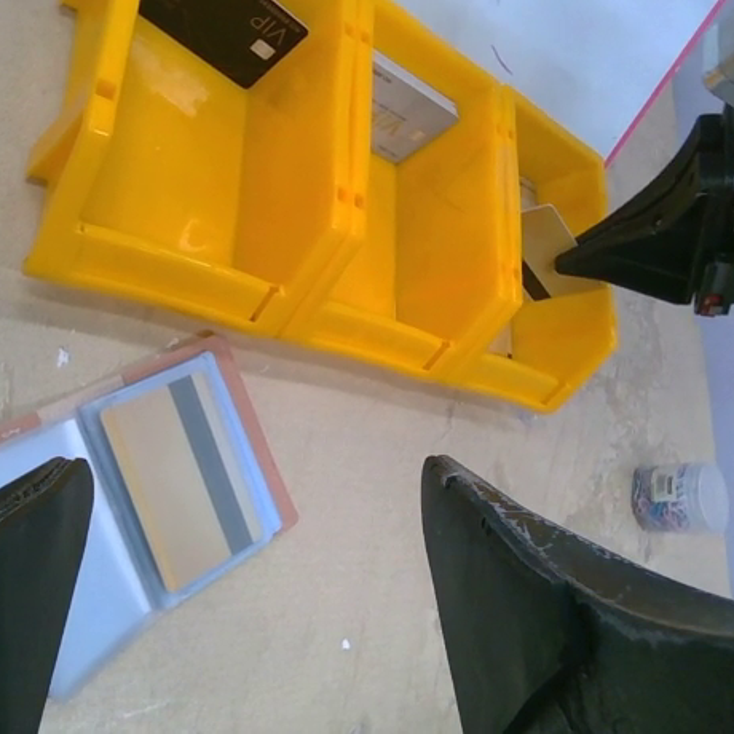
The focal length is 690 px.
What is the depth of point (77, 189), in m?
0.25
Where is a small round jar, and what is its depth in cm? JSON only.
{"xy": [675, 495], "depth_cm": 55.7}
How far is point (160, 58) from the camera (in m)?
0.35
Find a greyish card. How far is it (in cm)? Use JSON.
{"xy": [409, 109], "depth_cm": 40.5}
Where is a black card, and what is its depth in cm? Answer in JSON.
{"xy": [225, 24], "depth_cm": 34.2}
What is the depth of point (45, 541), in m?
0.12
